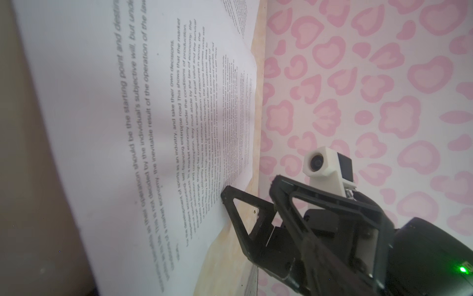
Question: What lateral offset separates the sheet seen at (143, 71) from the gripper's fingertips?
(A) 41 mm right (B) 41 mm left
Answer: B

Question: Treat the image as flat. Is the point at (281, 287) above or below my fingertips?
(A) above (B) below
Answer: B

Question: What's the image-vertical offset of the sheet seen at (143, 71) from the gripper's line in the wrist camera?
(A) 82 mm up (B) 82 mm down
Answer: A

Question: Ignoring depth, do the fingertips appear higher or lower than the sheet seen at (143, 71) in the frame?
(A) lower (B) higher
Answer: A

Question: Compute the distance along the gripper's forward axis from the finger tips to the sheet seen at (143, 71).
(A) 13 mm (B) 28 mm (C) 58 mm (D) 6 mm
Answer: B

